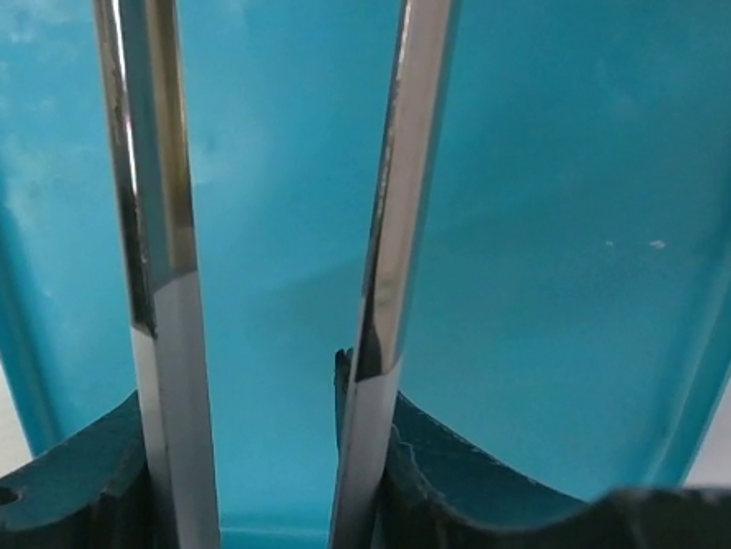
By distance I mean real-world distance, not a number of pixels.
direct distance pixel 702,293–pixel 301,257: 9.5 cm
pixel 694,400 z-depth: 19.3 cm
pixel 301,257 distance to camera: 17.7 cm
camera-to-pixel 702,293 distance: 17.7 cm
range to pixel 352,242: 17.4 cm
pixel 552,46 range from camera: 14.8 cm
